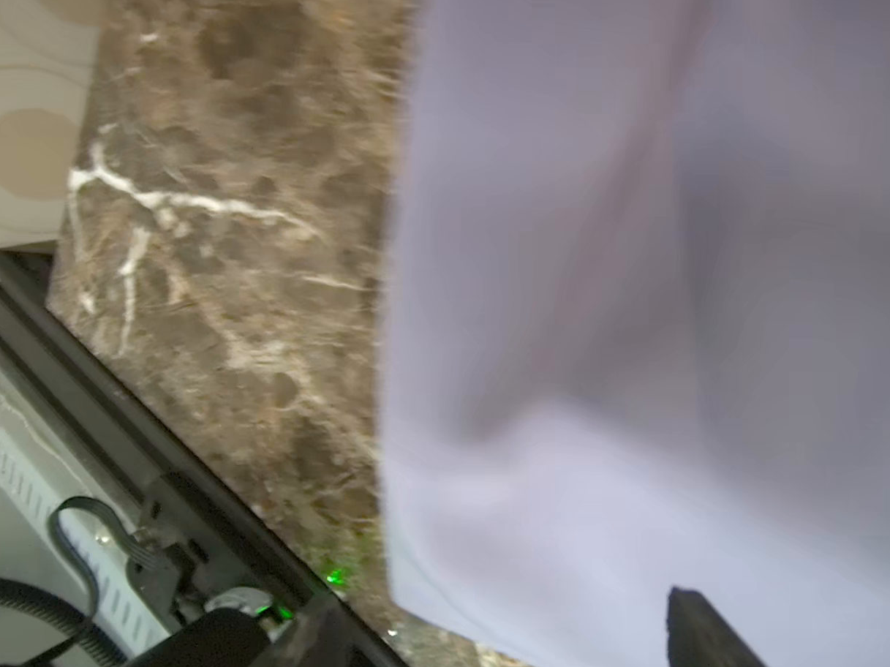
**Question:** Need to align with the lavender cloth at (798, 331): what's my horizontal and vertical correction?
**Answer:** The move is 85 millimeters right and 26 millimeters up.

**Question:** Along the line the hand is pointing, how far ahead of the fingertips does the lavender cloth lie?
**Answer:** 68 millimeters ahead.

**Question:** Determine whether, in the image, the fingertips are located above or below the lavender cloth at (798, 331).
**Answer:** In the image, the fingertips are below the lavender cloth at (798, 331).

